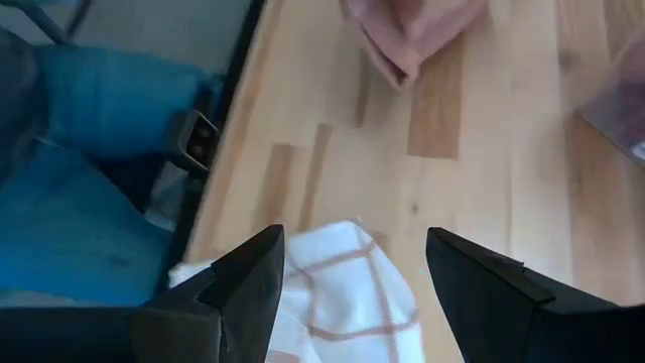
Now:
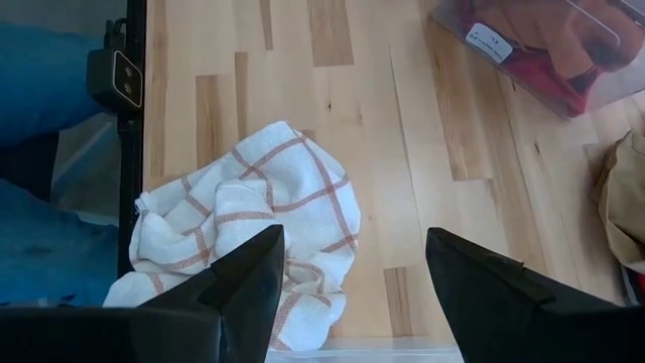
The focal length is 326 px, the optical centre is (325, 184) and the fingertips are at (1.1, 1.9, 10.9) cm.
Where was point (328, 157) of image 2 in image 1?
[396, 279]
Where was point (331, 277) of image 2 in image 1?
out of view
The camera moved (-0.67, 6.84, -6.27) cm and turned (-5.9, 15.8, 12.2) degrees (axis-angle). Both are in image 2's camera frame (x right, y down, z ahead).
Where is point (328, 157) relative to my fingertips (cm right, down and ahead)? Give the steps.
Same point in image 1: (396, 279)
Lens distortion: small
With the camera's turn undone = (396, 279) rotated by (5.9, -15.8, -12.2) degrees = (319, 235)
Parallax in y = 235 - 157 = 78 px
Pixels from centre = 235 - 184 = 51 px
Depth = (focal length × move down - pixels from centre × move ahead) / parallax = (326 × 6.84 - 51 × (-6.27)) / 78 = (2229.84 - (-319.77)) / 78 = 2549.61 / 78 = 32.7 cm
Right of the camera = (x - centre x) × depth / focal length = (328 - 325) × 32.7 / 326 = 0.3 cm
Down from the camera = (y - centre y) × depth / focal length = (157 - 184) × 32.7 / 326 = -2.7 cm
From the fingertips = (right, down, depth) - fingertips = (0.3, -2.7, 32.7) - (1.1, 1.9, 10.9) = (-0.8, -4.6, 21.8) cm
Would the fingertips close on that exact spot? no
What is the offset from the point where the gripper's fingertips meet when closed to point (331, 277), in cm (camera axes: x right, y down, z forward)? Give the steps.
Same point in image 1: out of view, so can't triangulate
Depth by eye ≈ 28.7 cm
Right of the camera = (x - centre x) × depth / focal length = (331 - 325) × 28.7 / 326 = 0.5 cm
Down from the camera = (y - centre y) × depth / focal length = (277 - 184) × 28.7 / 326 = 8.2 cm
From the fingertips = (right, down, depth) - fingertips = (0.5, 8.2, 28.7) - (1.1, 1.9, 10.9) = (-0.6, 6.3, 17.8) cm
Would the fingertips close on that exact spot? no
